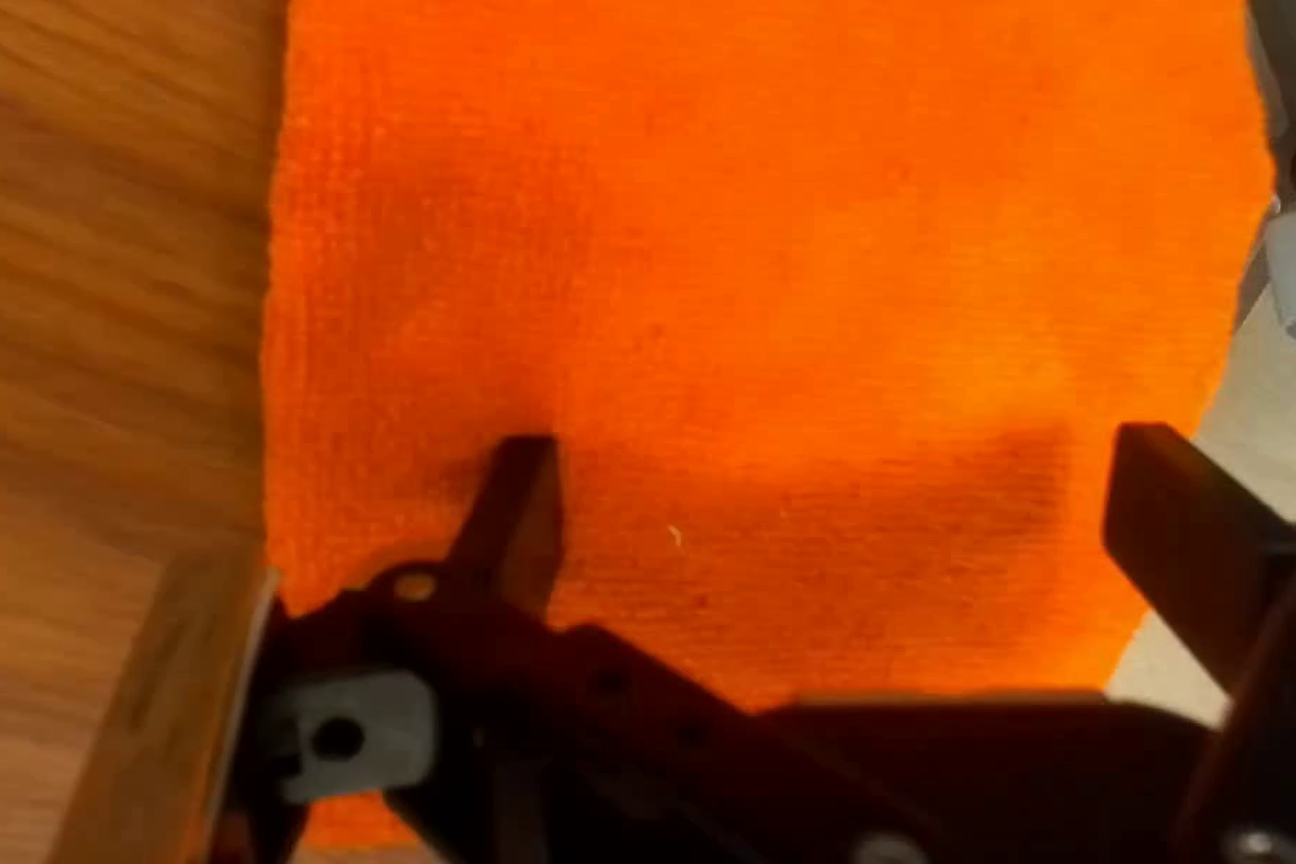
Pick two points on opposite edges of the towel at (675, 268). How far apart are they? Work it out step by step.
Actual size ≈ 16.1 cm
Edges: (270, 256), (1235, 286)
Size in pixels = sqrt((1235 - 270)^2 + (286 - 256)^2) = 965 px
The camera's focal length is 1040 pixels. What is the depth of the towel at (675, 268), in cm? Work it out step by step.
Distance from the camera = focal length * actual size / size in pixels = 1040 * 16.1 / 965 = 17.4 cm
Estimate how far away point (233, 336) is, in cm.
15.9
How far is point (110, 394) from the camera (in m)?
0.157
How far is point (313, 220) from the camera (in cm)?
14.6
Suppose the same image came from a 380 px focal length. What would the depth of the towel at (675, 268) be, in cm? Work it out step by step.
Distance from the camera = focal length * actual size / size in pixels = 380 * 16.1 / 965 = 6.3 cm
